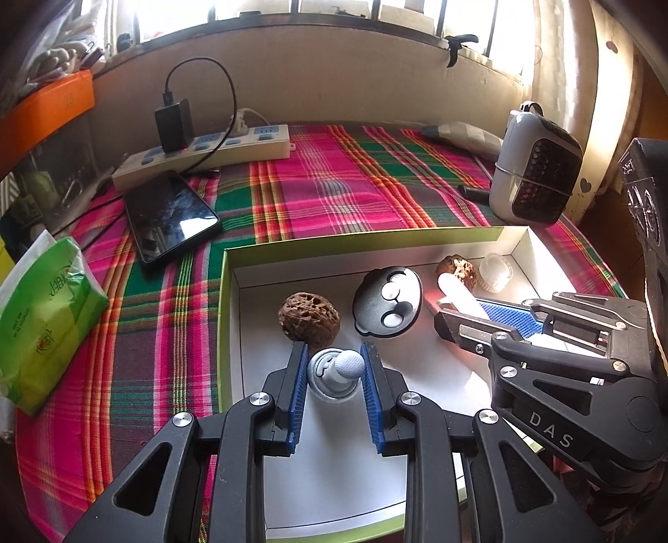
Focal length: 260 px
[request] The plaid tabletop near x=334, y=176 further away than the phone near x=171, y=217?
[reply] Yes
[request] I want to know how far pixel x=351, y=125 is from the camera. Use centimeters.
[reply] Roughly 39.6 cm
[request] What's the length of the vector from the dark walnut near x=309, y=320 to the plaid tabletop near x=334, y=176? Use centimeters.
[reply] Roughly 19.7 cm
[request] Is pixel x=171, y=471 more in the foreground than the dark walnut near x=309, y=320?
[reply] Yes
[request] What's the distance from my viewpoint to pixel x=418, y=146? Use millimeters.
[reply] Roughly 362 mm
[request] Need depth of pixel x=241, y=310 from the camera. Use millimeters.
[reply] Roughly 149 mm
